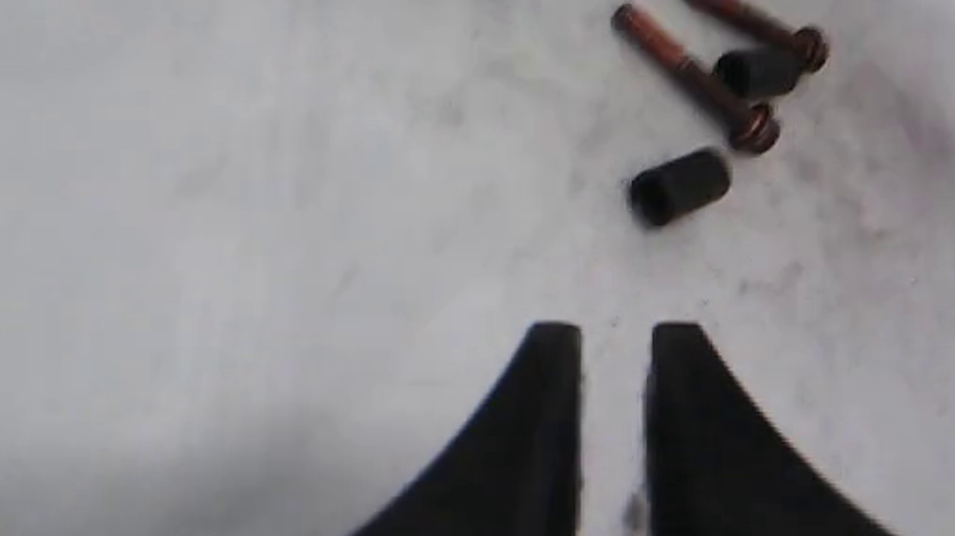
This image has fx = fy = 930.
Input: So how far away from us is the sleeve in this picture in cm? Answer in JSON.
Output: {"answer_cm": 27.9}
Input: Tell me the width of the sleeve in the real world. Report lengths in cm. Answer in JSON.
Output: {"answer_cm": 1.7}
